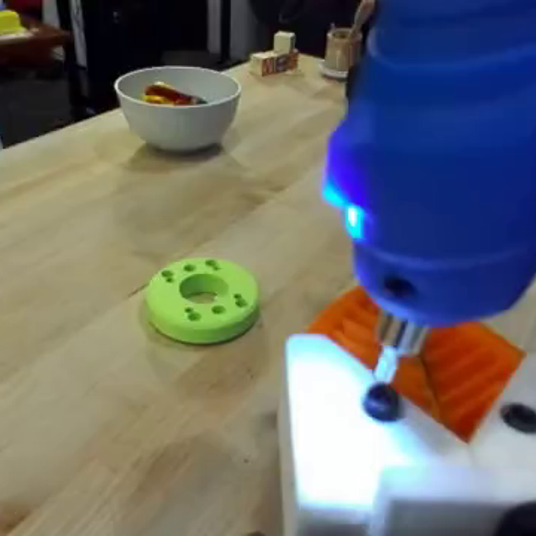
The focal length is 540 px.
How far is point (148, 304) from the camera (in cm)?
41.1
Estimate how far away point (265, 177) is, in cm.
62.9
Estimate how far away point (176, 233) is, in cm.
52.5
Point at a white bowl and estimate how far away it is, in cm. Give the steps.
Location: (179, 127)
Edge pixels: (121, 109), (235, 109)
Apparent size = 235 - 121 = 114 px
Physical size: about 13.2 cm
Depth = focal length * physical size / apparent size = 540 * 13.2 / 114 = 62.5 cm
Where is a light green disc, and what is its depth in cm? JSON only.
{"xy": [203, 298], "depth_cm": 43.9}
